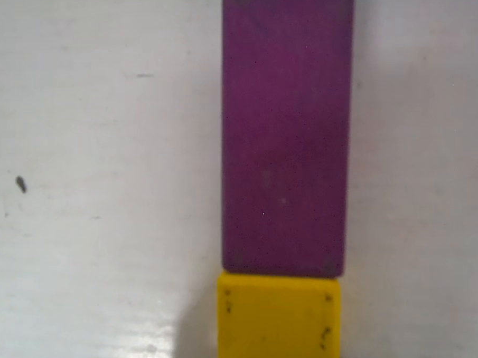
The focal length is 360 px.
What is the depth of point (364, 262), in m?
0.093
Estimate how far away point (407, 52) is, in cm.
8.6
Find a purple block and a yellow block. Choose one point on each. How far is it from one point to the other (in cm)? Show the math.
Purple block: at (287, 26), depth ~ 7.7 cm
Yellow block: at (280, 320), depth ~ 8.3 cm
Difference in the image plane ~ 6.2 cm
Depth difference = 8.3 - 7.7 = 0.6 cm
Total distance = sqrt(difference in the image plane**2 + depth difference**2) = sqrt(6.2**2 + 0.6**2) = 6.2 cm
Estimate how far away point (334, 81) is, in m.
0.077
